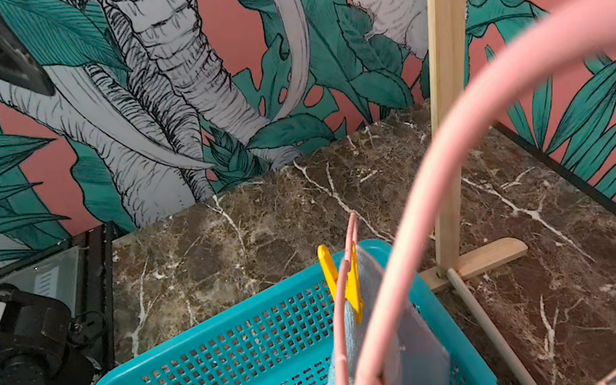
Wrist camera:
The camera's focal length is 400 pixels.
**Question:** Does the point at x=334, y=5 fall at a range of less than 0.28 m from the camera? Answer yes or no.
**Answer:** No

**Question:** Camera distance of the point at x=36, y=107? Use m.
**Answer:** I'd say 0.650 m.

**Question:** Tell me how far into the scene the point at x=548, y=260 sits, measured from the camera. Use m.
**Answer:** It's roughly 0.486 m from the lens.

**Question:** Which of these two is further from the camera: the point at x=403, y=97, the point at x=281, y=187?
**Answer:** Looks like the point at x=403, y=97.

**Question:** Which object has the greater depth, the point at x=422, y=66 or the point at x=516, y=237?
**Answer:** The point at x=422, y=66 is farther.

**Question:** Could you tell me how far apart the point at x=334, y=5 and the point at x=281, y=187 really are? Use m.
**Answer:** I'd say 0.308 m.

